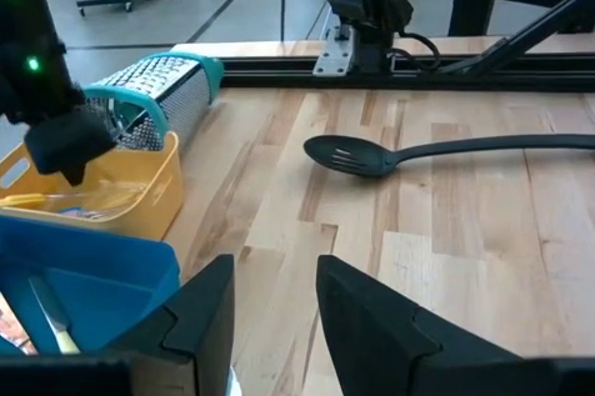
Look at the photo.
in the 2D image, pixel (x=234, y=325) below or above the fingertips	below
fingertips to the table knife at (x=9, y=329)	left by 22.1 centimetres; down by 18.0 centimetres; forward by 20.8 centimetres
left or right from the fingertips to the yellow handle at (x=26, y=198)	left
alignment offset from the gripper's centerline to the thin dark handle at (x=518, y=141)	right by 28.6 centimetres; down by 3.1 centimetres
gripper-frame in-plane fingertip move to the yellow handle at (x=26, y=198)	left by 26.2 centimetres; down by 10.3 centimetres
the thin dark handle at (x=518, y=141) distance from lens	42.8 centimetres
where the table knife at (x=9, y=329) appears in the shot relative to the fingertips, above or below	below
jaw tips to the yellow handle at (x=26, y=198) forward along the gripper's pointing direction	34.9 centimetres
